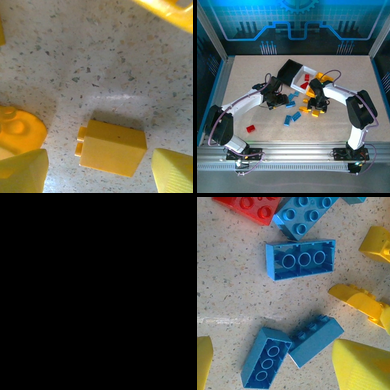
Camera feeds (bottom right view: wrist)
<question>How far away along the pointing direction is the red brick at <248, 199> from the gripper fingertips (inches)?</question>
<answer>About 3.0 in.</answer>
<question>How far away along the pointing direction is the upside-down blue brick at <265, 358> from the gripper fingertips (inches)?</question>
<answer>About 2.2 in.</answer>
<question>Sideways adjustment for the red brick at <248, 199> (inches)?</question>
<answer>Left by 0.7 in.</answer>
